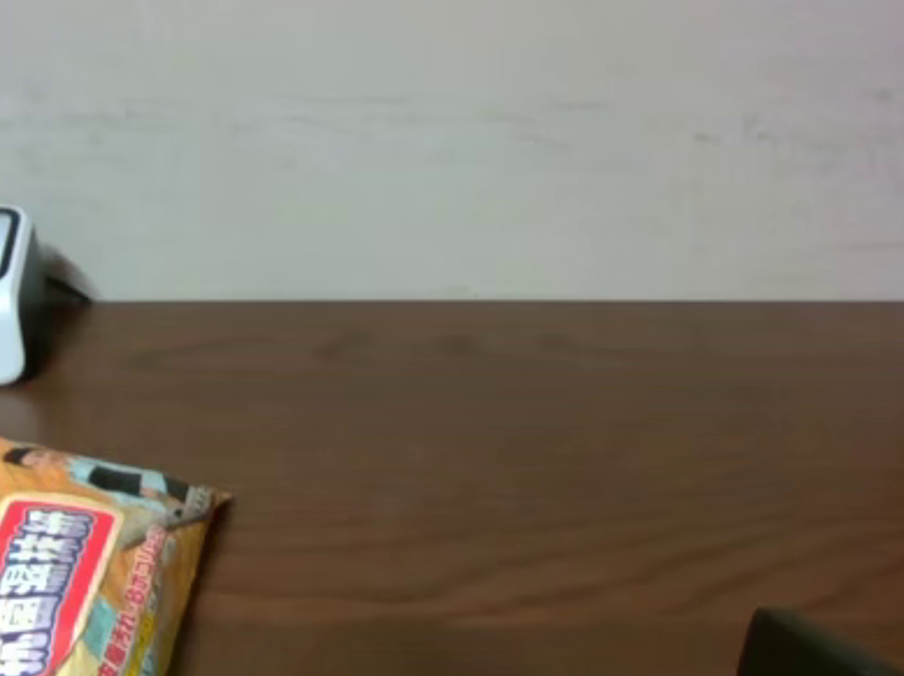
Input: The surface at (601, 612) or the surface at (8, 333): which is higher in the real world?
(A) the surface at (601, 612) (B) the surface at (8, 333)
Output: (B)
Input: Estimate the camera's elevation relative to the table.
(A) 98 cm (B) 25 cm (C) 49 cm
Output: (B)
